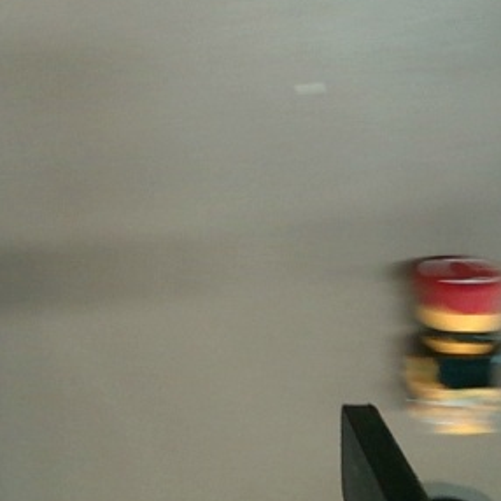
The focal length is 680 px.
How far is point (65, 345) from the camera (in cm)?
31.9
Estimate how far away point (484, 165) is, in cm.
31.7
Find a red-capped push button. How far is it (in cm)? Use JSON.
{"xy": [459, 337], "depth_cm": 30.4}
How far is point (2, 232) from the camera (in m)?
0.306
